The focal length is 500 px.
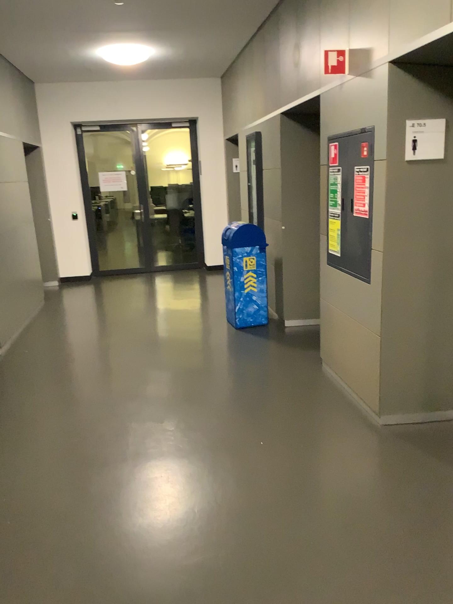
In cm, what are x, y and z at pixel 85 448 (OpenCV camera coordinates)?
(-84, 91, 299)

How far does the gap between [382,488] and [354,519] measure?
0.29 m

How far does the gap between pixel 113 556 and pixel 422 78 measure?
275cm

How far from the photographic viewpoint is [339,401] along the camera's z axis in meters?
3.46

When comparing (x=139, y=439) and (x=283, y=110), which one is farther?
(x=283, y=110)

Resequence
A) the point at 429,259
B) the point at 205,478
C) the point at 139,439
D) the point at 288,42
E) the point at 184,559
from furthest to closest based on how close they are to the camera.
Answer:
the point at 288,42, the point at 139,439, the point at 429,259, the point at 205,478, the point at 184,559

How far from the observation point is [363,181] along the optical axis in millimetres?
3113

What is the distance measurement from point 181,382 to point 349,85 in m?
2.40

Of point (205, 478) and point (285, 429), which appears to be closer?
point (205, 478)

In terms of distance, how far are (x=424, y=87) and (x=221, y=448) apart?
2.28 metres

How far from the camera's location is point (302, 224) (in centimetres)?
498

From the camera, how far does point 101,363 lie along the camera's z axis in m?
4.36

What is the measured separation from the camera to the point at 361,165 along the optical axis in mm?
3096

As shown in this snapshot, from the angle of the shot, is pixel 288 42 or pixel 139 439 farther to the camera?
pixel 288 42

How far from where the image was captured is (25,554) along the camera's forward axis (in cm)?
217

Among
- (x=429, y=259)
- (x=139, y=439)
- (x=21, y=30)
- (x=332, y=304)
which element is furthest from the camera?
(x=21, y=30)

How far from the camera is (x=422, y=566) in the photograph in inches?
78.3

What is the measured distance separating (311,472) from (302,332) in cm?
241

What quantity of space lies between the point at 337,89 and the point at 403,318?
1.56m

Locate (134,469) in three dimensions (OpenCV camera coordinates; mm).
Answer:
(-500, 956, 2746)

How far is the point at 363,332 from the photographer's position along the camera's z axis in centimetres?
319

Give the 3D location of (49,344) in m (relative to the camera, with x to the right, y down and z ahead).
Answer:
(-1.71, 0.48, 4.87)

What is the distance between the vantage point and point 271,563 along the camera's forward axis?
205 cm
